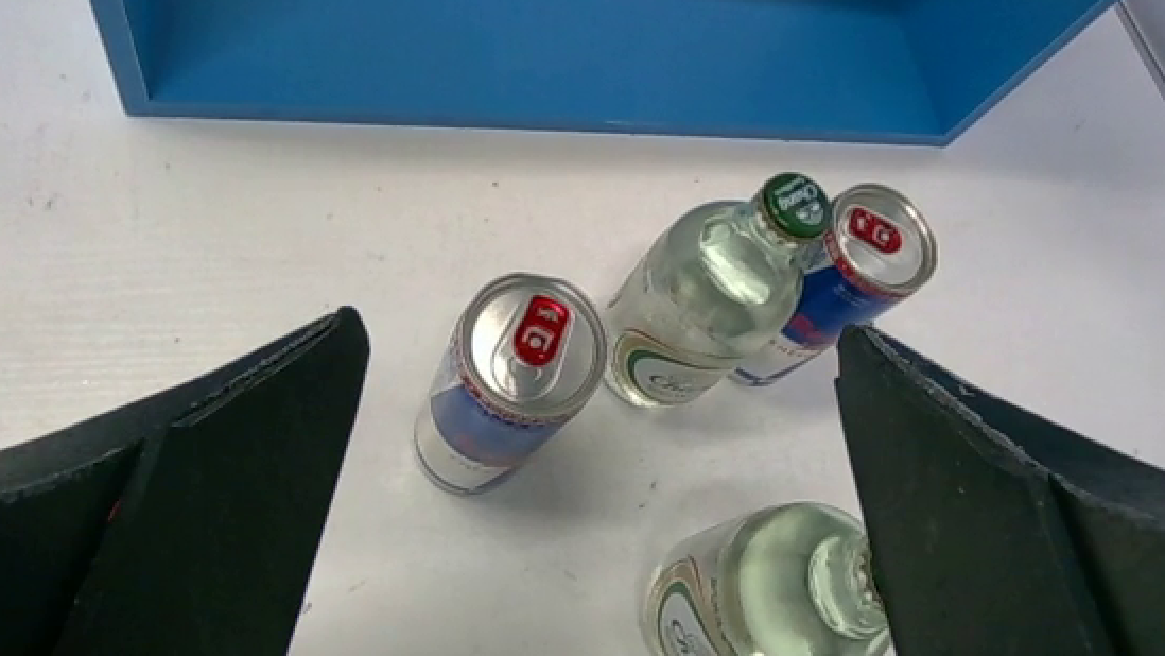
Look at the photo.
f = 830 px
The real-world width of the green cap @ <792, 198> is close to 26 mm.
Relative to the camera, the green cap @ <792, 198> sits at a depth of 298 mm.
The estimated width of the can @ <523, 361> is 48 mm.
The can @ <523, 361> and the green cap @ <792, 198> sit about 111 mm from each other.
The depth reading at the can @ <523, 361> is 273 mm.
